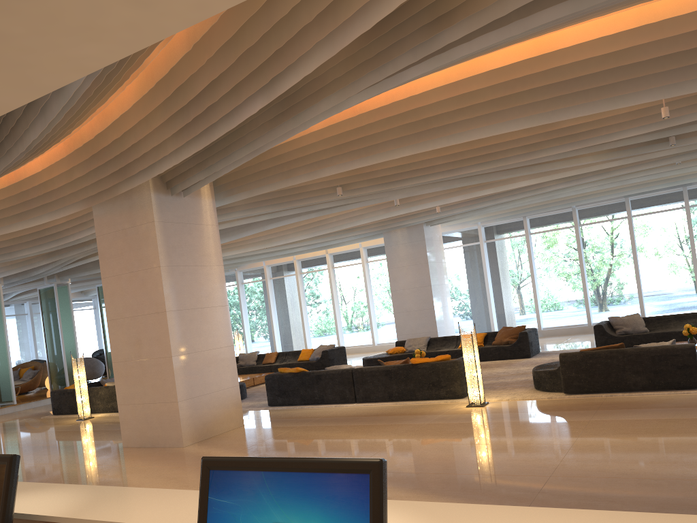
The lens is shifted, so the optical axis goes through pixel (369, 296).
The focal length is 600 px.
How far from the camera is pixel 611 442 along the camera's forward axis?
18.9ft

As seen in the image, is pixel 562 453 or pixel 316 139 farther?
pixel 316 139

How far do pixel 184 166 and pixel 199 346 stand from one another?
8.40 ft

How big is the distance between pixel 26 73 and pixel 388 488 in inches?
165

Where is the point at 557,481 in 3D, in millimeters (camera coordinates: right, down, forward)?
(1510, 1485, 4838)

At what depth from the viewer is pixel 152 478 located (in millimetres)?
6746

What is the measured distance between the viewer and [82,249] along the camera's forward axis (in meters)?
12.8

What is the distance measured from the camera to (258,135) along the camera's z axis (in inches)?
260

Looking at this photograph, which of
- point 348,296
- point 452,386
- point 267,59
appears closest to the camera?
point 267,59

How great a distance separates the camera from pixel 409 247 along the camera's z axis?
16566mm

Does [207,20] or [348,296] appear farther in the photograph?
[348,296]

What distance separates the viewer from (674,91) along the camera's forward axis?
6912 mm

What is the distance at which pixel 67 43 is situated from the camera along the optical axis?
200cm

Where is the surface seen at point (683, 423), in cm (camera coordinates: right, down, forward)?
(317, 128, 609)

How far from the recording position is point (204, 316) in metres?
8.90

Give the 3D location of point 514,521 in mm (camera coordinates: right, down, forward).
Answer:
(349, 540, 1450)

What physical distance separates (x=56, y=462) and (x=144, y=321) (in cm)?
230

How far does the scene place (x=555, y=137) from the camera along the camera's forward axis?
888 centimetres

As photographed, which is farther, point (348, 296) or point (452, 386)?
point (348, 296)

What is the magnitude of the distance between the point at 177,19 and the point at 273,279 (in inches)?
808

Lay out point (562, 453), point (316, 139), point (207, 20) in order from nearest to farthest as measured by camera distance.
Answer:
point (207, 20) → point (562, 453) → point (316, 139)

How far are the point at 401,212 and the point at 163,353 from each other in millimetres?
6828

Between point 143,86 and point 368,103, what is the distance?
2613 mm
